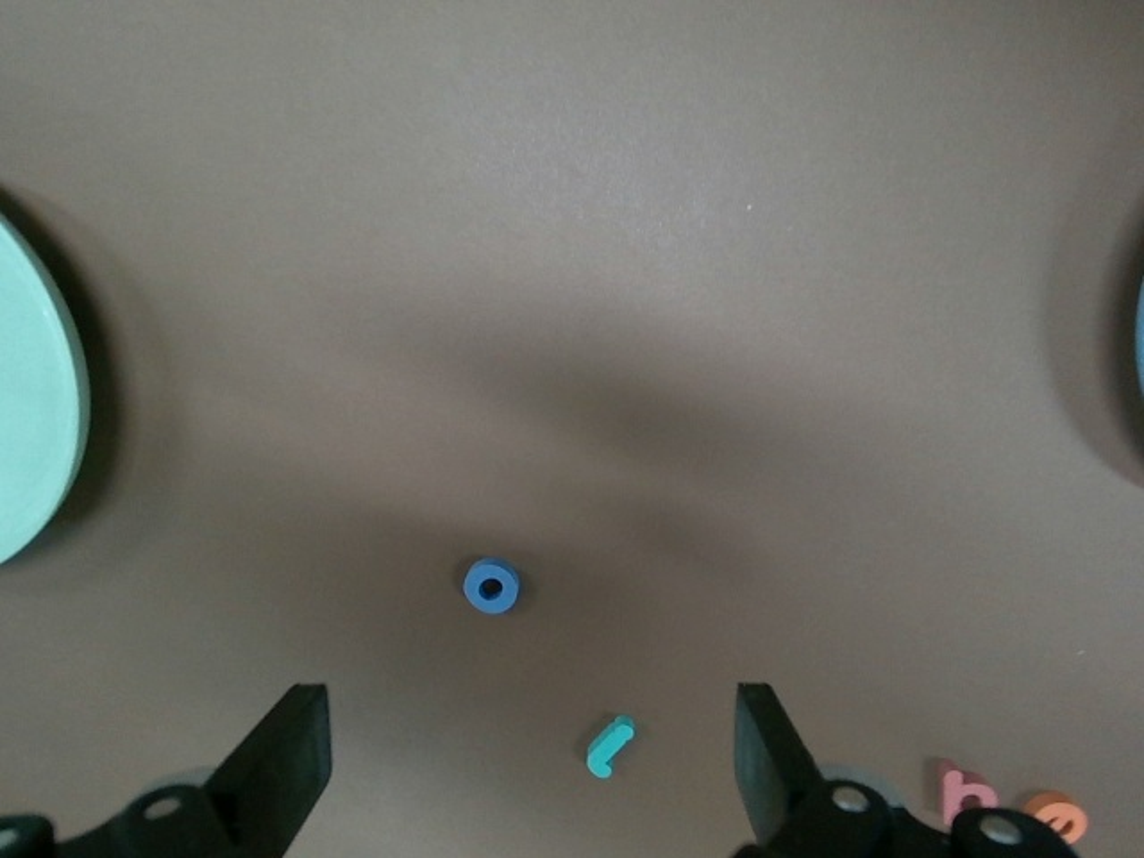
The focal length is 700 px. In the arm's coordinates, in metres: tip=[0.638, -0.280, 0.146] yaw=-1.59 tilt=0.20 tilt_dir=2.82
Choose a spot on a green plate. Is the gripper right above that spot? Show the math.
Green plate: at (45, 406)
Where the gripper would land: (574, 479)
Gap right in the image: about -0.239 m
Gap up in the image: about 0.036 m
Image right, in the arm's axes = (cos(yaw), sin(yaw)) = (cos(-1.59), sin(-1.59)) = (-0.019, -1.000)
Image up, in the arm's axes = (-sin(yaw), cos(yaw)) = (1.000, -0.019)
Move = gap right * image right + gap up * image up = -0.239 * (-0.019, -1.000) + 0.036 * (1.000, -0.019) = (0.041, 0.238) m
New position = tip + move = (0.638, -0.280) + (0.041, 0.238) = (0.679, -0.042) m
Length of the move = sqrt(0.041^2 + 0.238^2) = 0.242 m
Lined up (within 0.02 m)? 0.242 >= 0.02, so no
